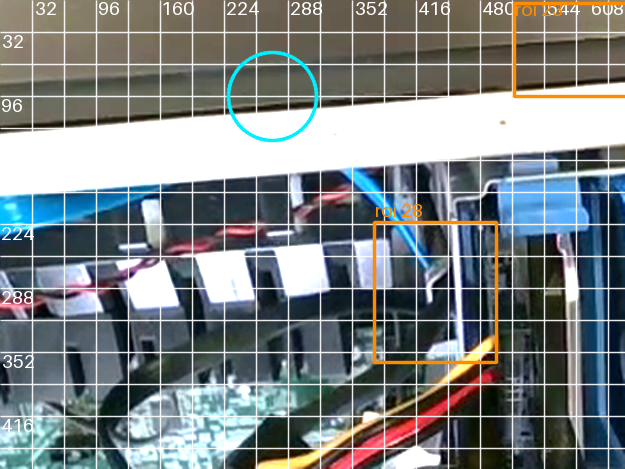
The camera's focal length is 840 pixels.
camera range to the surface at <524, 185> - 0.157 metres
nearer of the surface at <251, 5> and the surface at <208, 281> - the surface at <251, 5>
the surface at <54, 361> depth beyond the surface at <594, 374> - 0.038 metres
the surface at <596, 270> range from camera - 0.200 metres
